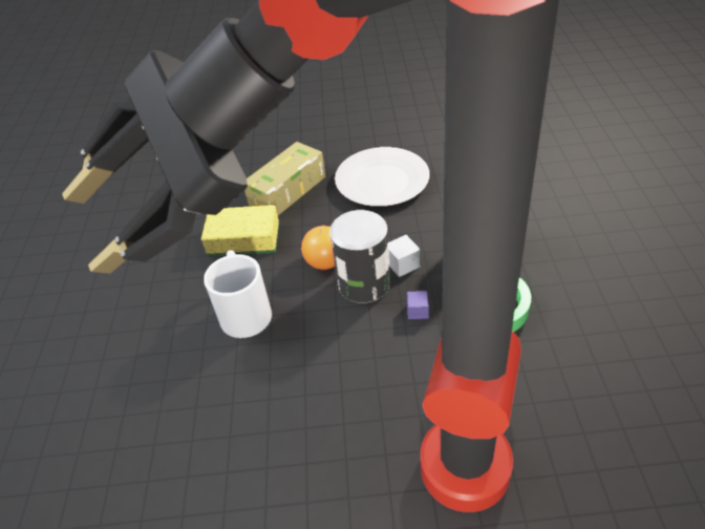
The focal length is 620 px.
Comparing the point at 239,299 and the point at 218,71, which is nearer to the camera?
the point at 218,71

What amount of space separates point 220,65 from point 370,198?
0.553 meters

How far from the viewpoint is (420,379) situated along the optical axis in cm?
76.4

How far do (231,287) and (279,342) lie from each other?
0.106m

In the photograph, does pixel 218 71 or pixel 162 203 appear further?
pixel 162 203

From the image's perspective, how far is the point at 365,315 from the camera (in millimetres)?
843

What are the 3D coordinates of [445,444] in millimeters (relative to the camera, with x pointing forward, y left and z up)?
(611, -91, -177)

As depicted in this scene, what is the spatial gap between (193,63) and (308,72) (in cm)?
88.4

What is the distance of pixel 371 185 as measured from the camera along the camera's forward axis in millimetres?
1032

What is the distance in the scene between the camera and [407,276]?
88.6 centimetres

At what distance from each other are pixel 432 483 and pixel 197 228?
564 millimetres

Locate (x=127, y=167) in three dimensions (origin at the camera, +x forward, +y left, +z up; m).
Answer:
(1.134, 0.407, 0.175)

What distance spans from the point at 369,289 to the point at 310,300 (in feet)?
0.299

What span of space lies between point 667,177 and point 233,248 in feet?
2.267

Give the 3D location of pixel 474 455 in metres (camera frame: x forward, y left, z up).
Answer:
(0.598, -0.117, -0.183)

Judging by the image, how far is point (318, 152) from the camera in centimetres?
102.6

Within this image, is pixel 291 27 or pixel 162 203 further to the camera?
pixel 162 203

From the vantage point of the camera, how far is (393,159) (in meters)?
1.067

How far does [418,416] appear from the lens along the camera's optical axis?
729 mm

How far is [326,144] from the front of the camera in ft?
3.714

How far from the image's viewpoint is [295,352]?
810 mm

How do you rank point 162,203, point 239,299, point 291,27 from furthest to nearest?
1. point 239,299
2. point 162,203
3. point 291,27

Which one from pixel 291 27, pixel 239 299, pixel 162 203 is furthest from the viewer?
pixel 239 299
